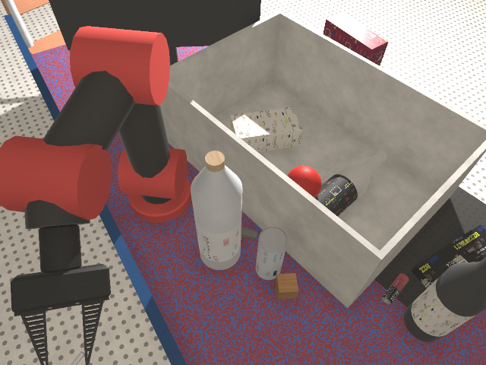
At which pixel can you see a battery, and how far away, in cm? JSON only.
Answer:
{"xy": [395, 289], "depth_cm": 77.4}

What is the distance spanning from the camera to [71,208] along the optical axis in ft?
1.71

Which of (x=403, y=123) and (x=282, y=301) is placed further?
(x=403, y=123)

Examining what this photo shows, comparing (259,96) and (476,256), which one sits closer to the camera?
(476,256)

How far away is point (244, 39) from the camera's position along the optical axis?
3.190ft

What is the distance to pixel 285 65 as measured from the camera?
1101mm

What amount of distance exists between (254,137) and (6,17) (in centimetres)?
83.0

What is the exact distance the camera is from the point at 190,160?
3.189 feet

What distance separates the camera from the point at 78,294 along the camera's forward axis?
53.0cm

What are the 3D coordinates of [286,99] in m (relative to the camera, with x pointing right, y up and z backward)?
(0.128, 0.241, -1.132)

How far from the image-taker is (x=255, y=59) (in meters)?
1.06

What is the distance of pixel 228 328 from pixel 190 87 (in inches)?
21.90

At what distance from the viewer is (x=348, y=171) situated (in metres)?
0.88

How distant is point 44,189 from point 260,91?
766mm

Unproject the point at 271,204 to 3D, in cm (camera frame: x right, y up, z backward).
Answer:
(5.7, -4.5, -77.2)

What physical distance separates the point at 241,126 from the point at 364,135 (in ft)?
1.07

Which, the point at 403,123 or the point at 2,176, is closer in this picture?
the point at 2,176

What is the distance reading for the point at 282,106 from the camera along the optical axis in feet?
3.65

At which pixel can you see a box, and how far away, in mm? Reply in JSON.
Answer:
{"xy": [268, 128], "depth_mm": 972}
